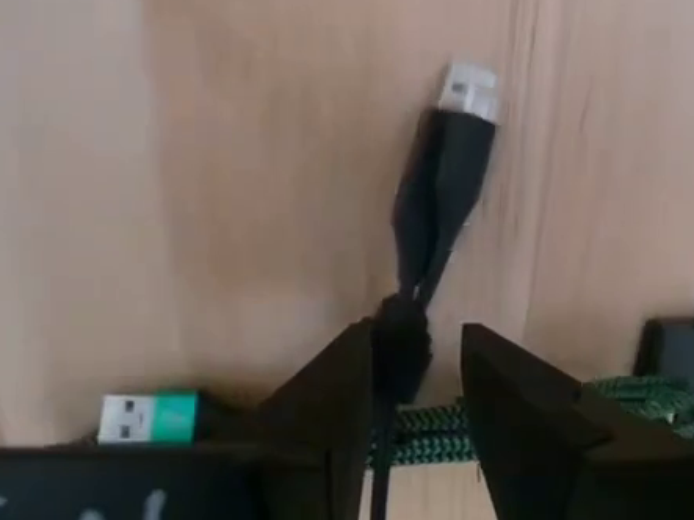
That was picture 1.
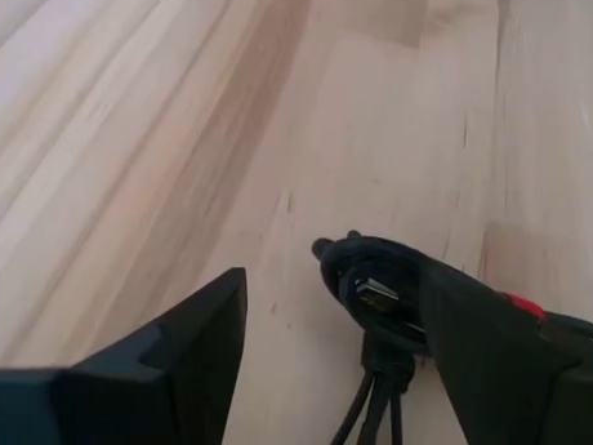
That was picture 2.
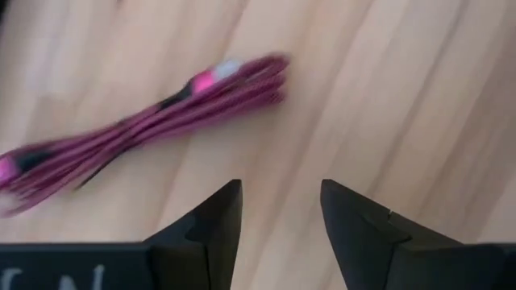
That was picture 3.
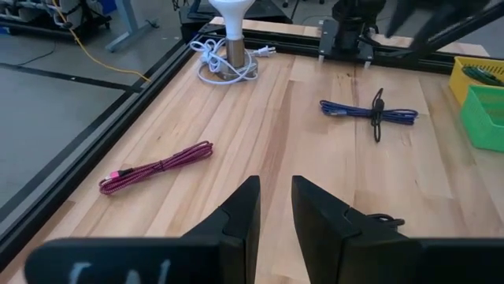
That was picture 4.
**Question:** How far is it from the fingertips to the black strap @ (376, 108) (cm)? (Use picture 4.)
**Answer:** Measured from the fingertips, the black strap @ (376, 108) is 42.5 centimeters away.

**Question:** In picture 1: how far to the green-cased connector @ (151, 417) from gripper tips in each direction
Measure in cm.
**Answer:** The three-part move needed to put the fingertips on the green-cased connector @ (151, 417) is 6.7 centimeters left, 2.7 centimeters down and 1.1 centimeters forward.

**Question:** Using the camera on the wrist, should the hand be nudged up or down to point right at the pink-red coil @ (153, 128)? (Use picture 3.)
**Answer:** For the jaws to point directly at the pink-red coil @ (153, 128), the camera frame direction is up.

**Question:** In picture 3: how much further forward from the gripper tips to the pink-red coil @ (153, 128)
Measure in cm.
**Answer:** Depth-wise, along the approach, the pink-red coil @ (153, 128) lies in front of the fingers by 2.0 centimeters.

